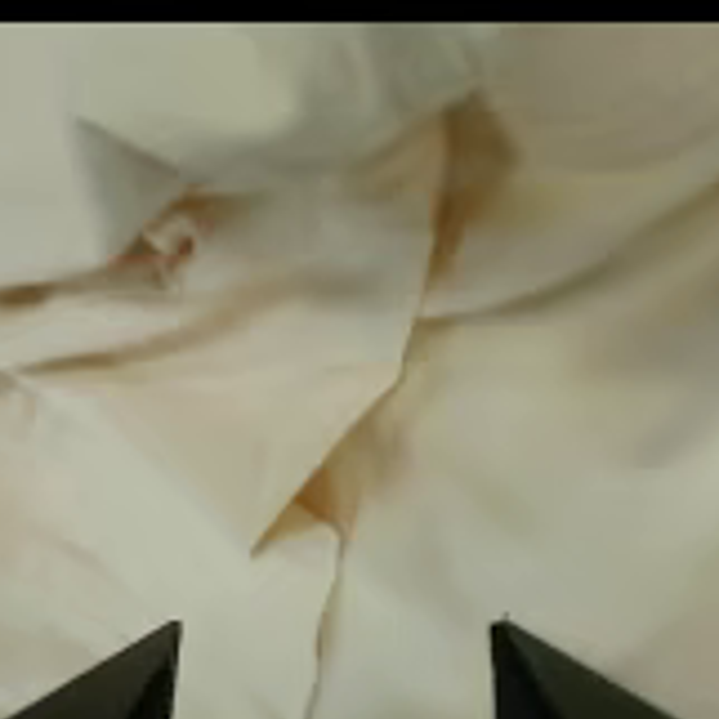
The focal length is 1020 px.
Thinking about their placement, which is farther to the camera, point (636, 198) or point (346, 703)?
point (346, 703)

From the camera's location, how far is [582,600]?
21.9 cm

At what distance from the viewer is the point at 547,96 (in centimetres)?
18.0

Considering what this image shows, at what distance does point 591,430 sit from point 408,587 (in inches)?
2.84

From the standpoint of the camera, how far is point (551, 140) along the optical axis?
18.3cm

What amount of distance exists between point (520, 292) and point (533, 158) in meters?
0.026

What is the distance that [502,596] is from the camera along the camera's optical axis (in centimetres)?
23.3

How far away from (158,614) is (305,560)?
0.074 m

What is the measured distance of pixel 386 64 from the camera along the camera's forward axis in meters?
0.194

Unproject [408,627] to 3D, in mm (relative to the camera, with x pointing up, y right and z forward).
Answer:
(-67, 12, 251)

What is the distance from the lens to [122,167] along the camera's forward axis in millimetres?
242

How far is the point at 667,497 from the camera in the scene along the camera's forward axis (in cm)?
19.6

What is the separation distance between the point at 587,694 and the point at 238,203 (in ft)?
0.426

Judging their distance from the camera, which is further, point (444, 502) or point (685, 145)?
point (444, 502)

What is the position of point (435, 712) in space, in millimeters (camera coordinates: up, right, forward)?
(-91, 20, 257)

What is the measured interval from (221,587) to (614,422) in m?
0.135

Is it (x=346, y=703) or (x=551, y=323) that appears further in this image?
(x=346, y=703)

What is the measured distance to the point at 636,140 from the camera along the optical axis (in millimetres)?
174

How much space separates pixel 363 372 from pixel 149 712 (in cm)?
9.5

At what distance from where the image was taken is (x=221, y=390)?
0.857ft

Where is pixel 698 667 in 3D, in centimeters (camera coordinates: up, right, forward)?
(-6.1, 6.7, 20.1)
